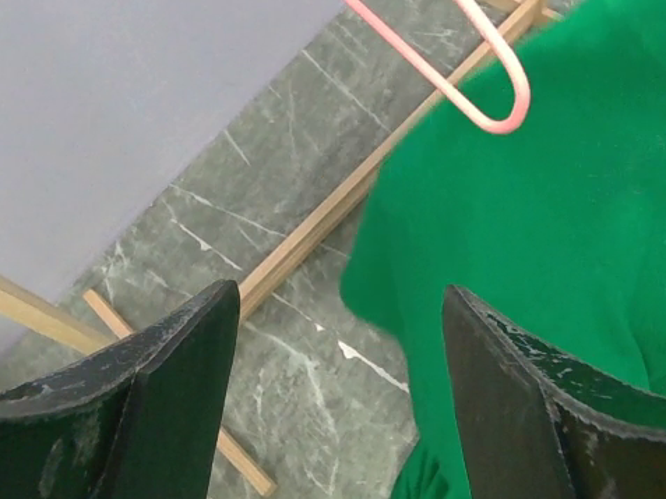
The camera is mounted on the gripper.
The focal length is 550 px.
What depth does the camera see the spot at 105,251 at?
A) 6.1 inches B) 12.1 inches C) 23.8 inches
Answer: C
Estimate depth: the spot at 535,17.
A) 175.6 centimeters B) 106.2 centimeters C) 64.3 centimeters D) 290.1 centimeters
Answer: C
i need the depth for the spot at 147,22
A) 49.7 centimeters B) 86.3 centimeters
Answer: A
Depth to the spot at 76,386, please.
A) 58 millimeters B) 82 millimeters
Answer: B
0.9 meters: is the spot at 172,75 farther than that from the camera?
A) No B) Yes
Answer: A
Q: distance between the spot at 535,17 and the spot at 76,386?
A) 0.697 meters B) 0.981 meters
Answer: A
